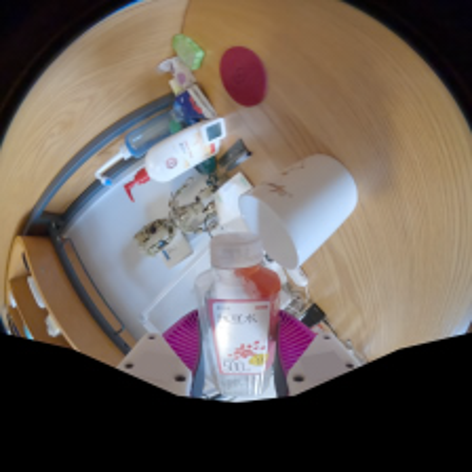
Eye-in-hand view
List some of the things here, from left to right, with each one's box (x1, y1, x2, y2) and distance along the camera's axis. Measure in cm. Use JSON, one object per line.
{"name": "white tray", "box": [63, 160, 209, 339], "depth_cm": 45.2}
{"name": "green plastic object", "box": [169, 120, 183, 135], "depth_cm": 37.4}
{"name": "blue package", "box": [173, 91, 206, 126], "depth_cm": 26.2}
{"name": "green plastic object", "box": [196, 156, 217, 175], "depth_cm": 40.4}
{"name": "white cylindrical container", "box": [238, 154, 358, 270], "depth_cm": 12.1}

